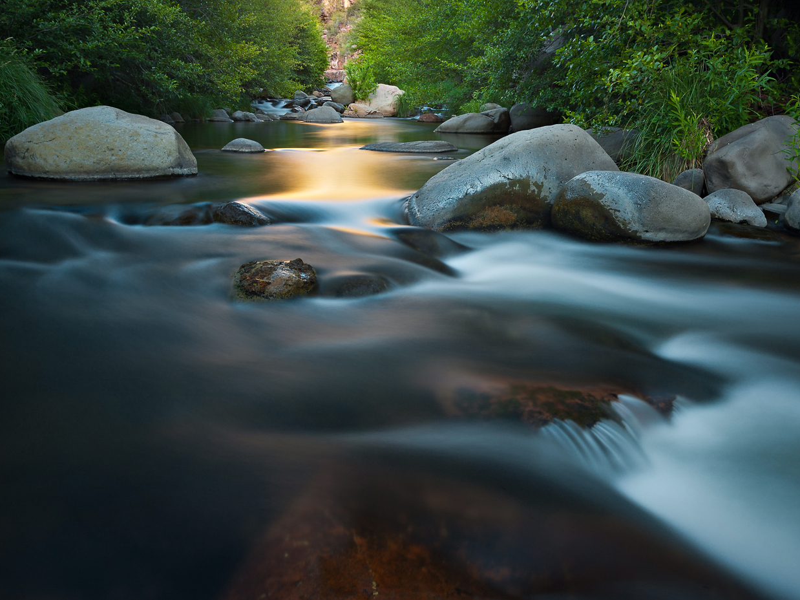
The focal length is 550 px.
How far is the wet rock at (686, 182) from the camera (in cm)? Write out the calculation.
Opposite edges: (673, 180), (702, 193)
True size: about 32.0 cm
Size in the image = sqrt((702 - 673)^2 + (193 - 180)^2) = 32 px
Depth = focal length * true size / size in the image = 550 * 32.0 / 32 = 550.0 cm
